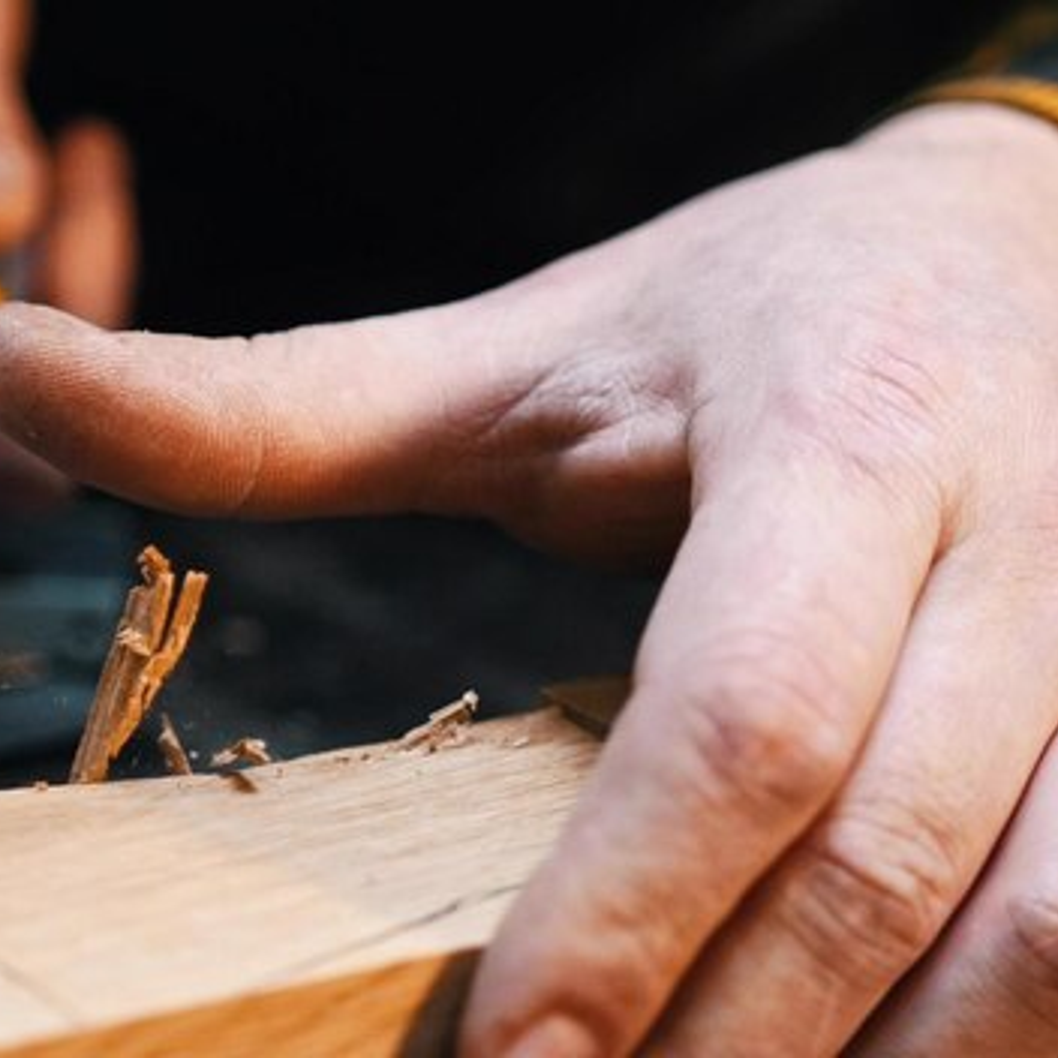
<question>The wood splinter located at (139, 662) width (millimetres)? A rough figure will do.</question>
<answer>5</answer>
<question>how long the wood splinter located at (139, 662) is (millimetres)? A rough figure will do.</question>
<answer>21</answer>
